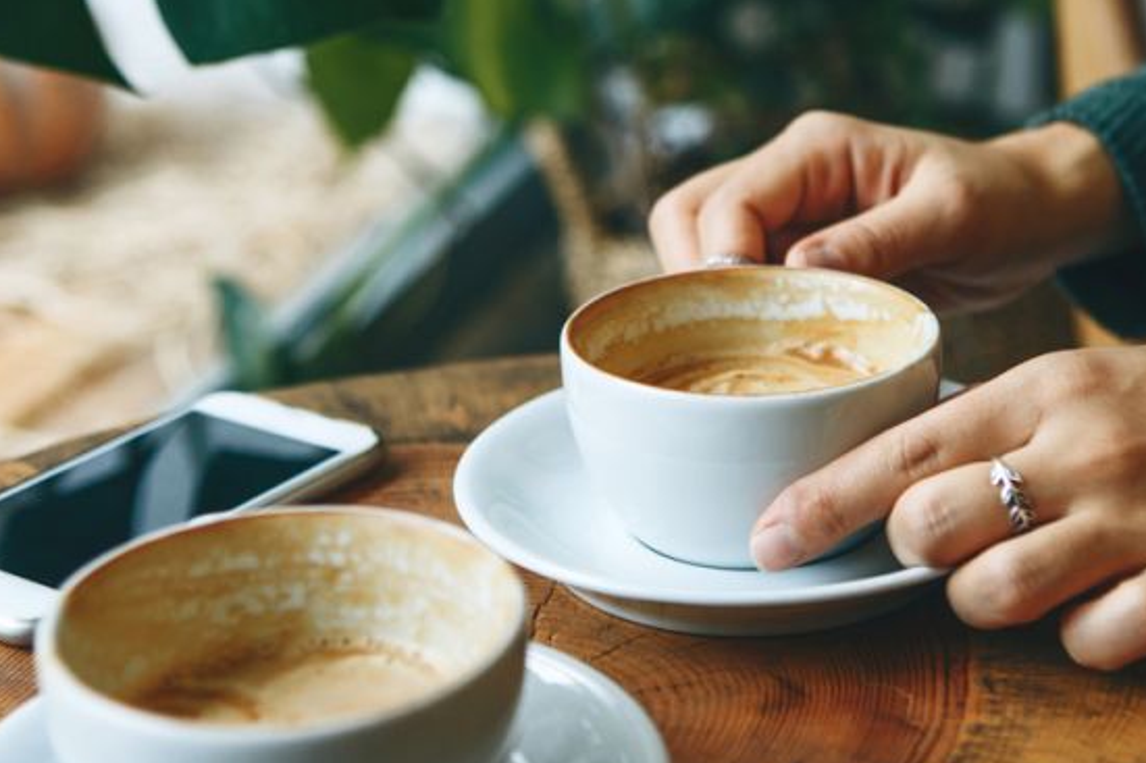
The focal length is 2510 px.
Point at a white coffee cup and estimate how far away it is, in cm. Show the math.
Position in the image: (733, 437)
Edges: (579, 450), (936, 321)
Span in pixels = sqrt((936 - 579)**2 + (450 - 321)**2) = 380 px
Real span ~ 9.3 cm
Distance = focal length * real span / span in pixels = 2510 * 9.3 / 380 = 61.4 cm
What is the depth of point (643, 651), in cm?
61.4
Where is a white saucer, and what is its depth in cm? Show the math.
Position in the image: (639, 579)
Edges: (456, 479), (872, 616)
Span in pixels = sqrt((872 - 456)**2 + (616 - 479)**2) = 438 px
Real span ~ 10.9 cm
Distance = focal length * real span / span in pixels = 2510 * 10.9 / 438 = 62.5 cm
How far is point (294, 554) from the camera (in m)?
0.54
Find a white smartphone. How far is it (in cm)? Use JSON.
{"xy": [113, 506], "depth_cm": 67.6}
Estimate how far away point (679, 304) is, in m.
0.67
